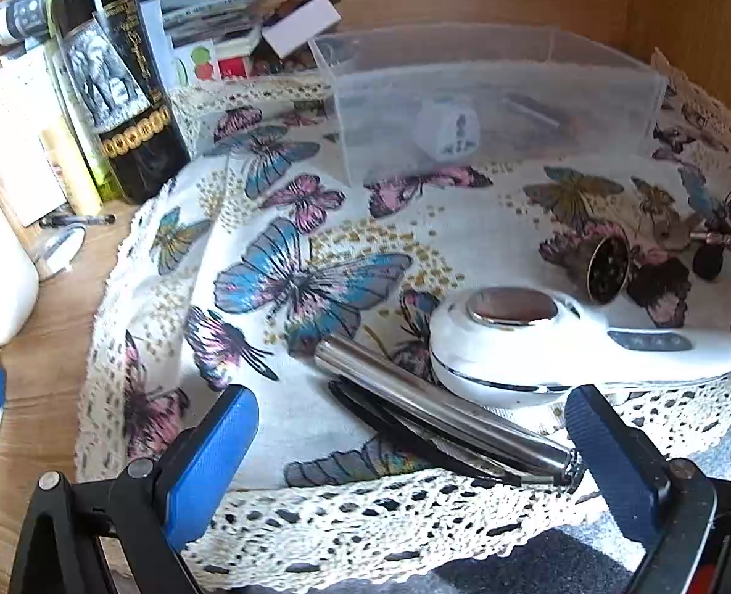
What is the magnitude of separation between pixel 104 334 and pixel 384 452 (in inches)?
6.38

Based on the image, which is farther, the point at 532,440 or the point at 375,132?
the point at 375,132

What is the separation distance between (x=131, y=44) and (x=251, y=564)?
309 millimetres

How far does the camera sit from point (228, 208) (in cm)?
23.1

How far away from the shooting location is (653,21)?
297mm

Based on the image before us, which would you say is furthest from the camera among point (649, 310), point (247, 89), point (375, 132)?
point (247, 89)

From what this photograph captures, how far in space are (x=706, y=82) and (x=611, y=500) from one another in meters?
0.51

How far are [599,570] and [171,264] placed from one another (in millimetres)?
248

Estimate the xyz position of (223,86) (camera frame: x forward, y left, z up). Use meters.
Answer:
(0.282, 0.132, 0.183)

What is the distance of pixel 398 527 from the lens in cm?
10.4

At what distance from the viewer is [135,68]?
202 mm

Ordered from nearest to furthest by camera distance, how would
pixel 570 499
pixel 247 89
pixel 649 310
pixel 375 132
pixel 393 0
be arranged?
pixel 570 499 → pixel 649 310 → pixel 375 132 → pixel 247 89 → pixel 393 0

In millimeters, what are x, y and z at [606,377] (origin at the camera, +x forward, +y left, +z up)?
(107, -80, -28)

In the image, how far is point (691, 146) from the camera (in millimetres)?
244

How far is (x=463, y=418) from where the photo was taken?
116mm

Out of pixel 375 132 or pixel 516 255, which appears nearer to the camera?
pixel 516 255

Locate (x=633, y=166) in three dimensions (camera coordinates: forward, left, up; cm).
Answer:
(22.6, -20.4, 10.1)

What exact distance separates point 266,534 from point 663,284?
21.0cm

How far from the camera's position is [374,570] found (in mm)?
95

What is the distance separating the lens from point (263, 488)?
4.58 inches

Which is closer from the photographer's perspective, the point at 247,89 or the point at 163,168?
the point at 163,168

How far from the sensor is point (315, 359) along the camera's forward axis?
15.2 centimetres

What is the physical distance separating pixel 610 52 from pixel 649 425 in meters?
0.31
